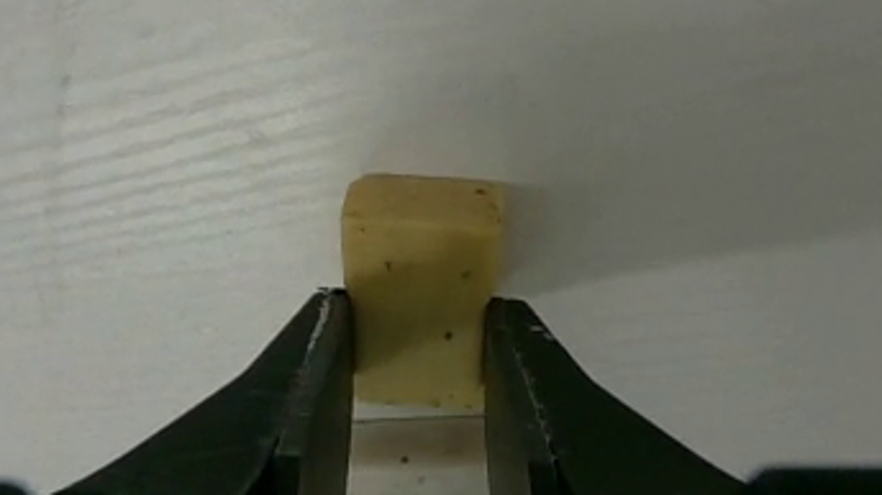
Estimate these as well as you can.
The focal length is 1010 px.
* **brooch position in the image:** no brooch in this image
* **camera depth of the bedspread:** not in view
